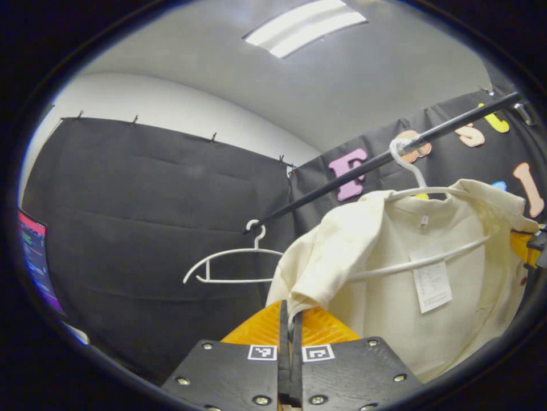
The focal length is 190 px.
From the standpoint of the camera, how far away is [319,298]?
0.102 m

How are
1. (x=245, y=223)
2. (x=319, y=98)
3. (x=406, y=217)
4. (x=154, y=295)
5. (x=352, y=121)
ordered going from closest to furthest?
(x=406, y=217) < (x=154, y=295) < (x=245, y=223) < (x=319, y=98) < (x=352, y=121)

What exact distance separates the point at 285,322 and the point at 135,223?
880mm

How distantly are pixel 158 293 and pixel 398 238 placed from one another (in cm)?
88.7

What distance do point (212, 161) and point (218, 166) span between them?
0.055m

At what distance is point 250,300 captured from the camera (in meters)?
0.803

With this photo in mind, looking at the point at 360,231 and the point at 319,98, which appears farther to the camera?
the point at 319,98

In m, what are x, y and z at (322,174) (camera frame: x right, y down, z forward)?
(0.331, -0.240, 1.183)

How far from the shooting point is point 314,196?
362 mm

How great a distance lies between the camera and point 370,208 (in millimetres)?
170

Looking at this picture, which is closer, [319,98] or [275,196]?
[275,196]

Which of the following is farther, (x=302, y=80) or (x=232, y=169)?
(x=302, y=80)

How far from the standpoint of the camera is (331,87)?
1.620m

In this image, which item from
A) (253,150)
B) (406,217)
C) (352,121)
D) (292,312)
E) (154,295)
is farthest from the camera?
(352,121)

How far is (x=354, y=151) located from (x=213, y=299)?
123.7cm

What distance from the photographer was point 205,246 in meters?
0.836

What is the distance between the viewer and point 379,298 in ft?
0.485

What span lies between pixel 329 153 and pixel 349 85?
134.5 centimetres

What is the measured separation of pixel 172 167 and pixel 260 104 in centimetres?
152.2

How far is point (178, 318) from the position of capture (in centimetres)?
59.0

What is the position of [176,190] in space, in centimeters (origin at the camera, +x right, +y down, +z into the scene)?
(-52.2, -9.2, 87.6)

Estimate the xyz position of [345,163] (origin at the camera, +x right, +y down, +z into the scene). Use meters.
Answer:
(0.452, -0.303, 1.059)

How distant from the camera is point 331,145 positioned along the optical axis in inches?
100.65
